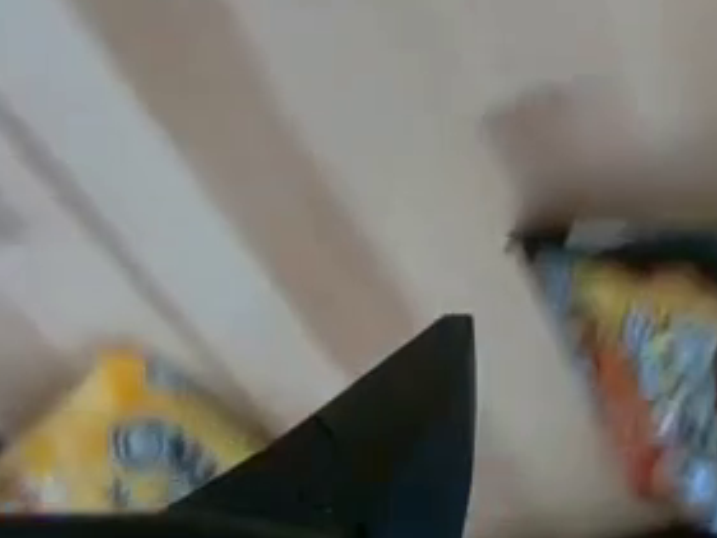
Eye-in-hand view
I want to know how far pixel (572, 467) is from the camera. In inches, please. Answer in a sentence.
Answer: I'd say 13.3 inches.
Is the distance from the camera to pixel (611, 493) greater than the distance to pixel (190, 243)? Reply YES or NO.
Answer: YES
How far would I have to move to get from pixel (39, 279) to pixel (572, 467) in a straight line? In inches, please. Tell me briefly.
Answer: ~8.4 inches
Give me the depth of pixel (70, 424). In inches, please. Answer in a sentence.
Answer: That's 12.3 inches.
